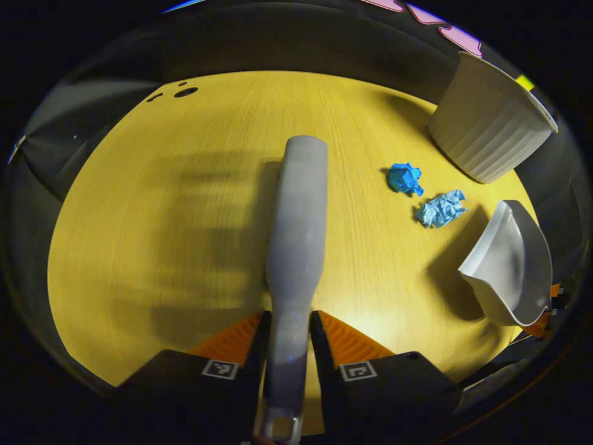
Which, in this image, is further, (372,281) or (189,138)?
(189,138)

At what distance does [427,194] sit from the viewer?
209mm

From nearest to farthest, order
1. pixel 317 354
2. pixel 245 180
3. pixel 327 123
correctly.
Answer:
pixel 317 354, pixel 245 180, pixel 327 123

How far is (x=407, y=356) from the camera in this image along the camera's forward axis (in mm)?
61

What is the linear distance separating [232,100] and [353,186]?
0.264 meters

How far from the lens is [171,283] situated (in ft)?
0.482

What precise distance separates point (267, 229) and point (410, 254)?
146mm

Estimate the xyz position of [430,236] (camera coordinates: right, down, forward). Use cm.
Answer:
(15.1, 1.7, 18.6)

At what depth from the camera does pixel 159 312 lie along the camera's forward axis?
0.134 m

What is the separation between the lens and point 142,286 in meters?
0.142

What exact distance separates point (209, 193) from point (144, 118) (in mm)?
292

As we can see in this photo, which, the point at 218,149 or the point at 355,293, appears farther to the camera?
the point at 218,149

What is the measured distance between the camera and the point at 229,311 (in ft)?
0.470

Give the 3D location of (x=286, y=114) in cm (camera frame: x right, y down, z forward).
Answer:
(-1.4, -17.8, 24.8)

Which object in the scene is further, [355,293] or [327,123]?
[327,123]

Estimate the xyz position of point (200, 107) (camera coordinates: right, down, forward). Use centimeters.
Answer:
(-16.1, -22.2, 25.3)

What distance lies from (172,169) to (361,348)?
0.265 meters

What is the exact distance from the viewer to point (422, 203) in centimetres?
20.3

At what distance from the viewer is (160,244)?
16.1cm

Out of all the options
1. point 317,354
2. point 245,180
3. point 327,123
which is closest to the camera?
point 317,354

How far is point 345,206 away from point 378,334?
0.144m

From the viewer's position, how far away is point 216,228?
0.169 metres

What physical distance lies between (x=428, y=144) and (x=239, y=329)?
0.388 metres
